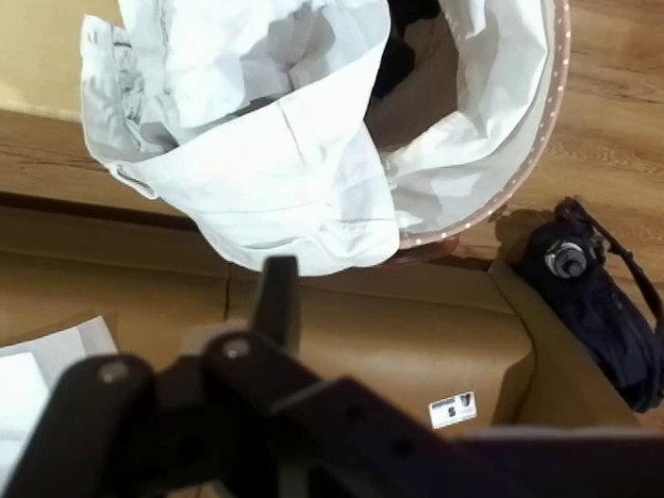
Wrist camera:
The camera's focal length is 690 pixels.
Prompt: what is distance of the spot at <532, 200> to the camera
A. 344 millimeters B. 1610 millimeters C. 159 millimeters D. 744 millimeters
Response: B

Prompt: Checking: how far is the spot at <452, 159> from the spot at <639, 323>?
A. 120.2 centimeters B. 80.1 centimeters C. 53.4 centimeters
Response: B

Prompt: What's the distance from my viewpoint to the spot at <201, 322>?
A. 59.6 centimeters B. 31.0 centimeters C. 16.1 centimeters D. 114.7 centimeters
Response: D

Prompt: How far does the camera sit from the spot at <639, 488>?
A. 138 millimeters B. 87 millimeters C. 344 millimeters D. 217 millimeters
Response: B

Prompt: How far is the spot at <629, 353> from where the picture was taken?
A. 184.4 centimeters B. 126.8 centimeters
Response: B

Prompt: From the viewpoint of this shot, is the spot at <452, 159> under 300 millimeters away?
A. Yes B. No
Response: B

